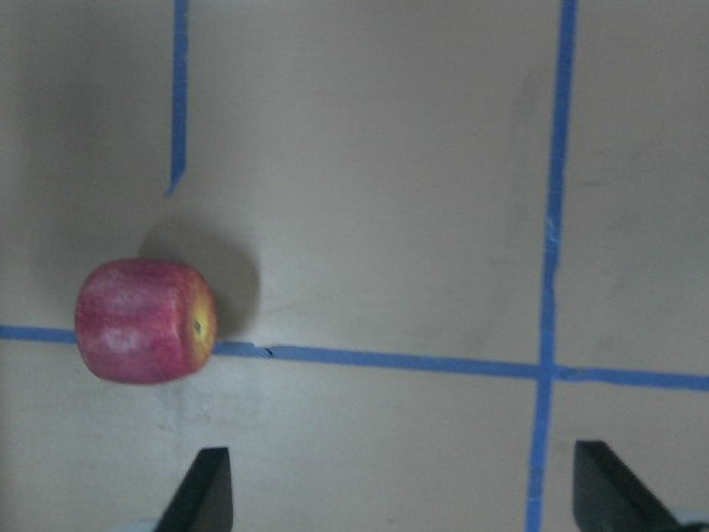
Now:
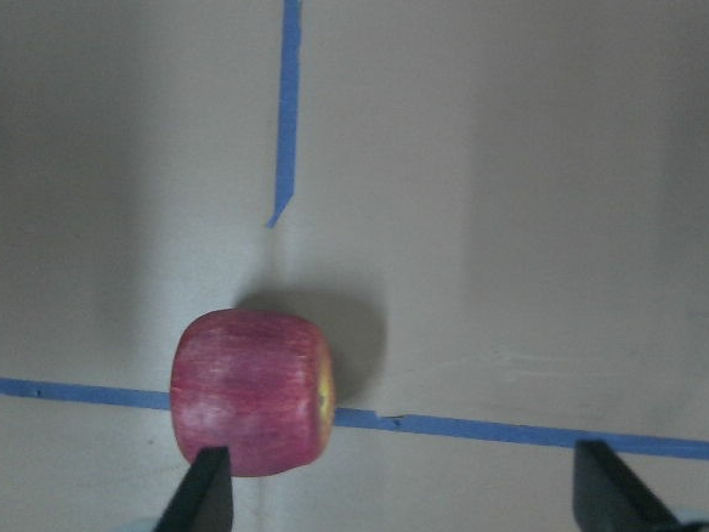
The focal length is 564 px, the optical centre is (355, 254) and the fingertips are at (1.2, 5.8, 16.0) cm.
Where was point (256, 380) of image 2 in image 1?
[138, 307]
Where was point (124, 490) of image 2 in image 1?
[57, 410]
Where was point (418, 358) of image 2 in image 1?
[285, 300]
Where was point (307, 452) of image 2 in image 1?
[181, 363]
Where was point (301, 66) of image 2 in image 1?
[189, 67]
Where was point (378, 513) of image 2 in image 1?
[257, 424]
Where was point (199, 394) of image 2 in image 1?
[95, 320]
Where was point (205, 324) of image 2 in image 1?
[104, 268]
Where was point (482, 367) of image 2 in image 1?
[335, 306]
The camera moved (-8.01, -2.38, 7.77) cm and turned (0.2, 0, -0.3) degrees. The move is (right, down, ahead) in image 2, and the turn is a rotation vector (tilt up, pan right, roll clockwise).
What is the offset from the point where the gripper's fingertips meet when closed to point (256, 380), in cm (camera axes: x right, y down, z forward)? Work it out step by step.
In image 1: (138, 307)
Lens distortion: small
With the camera's turn undone = (138, 307) rotated by (-0.2, 0, 0.3) degrees = (138, 308)
Parallax in x = 138 − 256 = -118 px
Pixels from centre = 138 − 355 = -217 px
Depth = (focal length × move right − pixels from centre × move ahead) ÷ parallax = (564 × (-8.01) − (-217) × 7.77) ÷ (-118) = (-4517.64 − (-1686.09)) ÷ (-118) = -2831.55 ÷ (-118) = 24.0 cm
Right of the camera = (x − centre x) × depth ÷ focal length = (256 − 355) × 24.0 ÷ 564 = -4.2 cm
Down from the camera = (y − centre y) × depth ÷ focal length = (380 − 254) × 24.0 ÷ 564 = 5.4 cm
Offset = (right, down, depth) − fingertips = (-4.2, 5.4, 24.0) − (1.2, 5.8, 16.0) = (-5.4, -0.4, 8.0) cm
Between the fingers? no
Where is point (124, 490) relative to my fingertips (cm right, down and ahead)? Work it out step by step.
In image 1: (57, 410)
Lens distortion: small
With the camera's turn undone = (57, 410) rotated by (-0.2, 0, 0.3) degrees = (56, 411)
Parallax in y = 411 − 490 = -79 px
Pixels from centre = 411 − 254 = 157 px
Depth = (focal length × move down − pixels from centre × move ahead) ÷ parallax = (564 × (-2.38) − 157 × 7.77) ÷ (-79) = (-1342.32 − 1219.89) ÷ (-79) = -2562.21 ÷ (-79) = 32.4 cm
Right of the camera = (x − centre x) × depth ÷ focal length = (124 − 355) × 32.4 ÷ 564 = -13.3 cm
Down from the camera = (y − centre y) × depth ÷ focal length = (490 − 254) × 32.4 ÷ 564 = 13.6 cm
Offset = (right, down, depth) − fingertips = (-13.3, 13.6, 32.4) − (1.2, 5.8, 16.0) = (-14.5, 7.8, 16.4) cm
Between the fingers? no
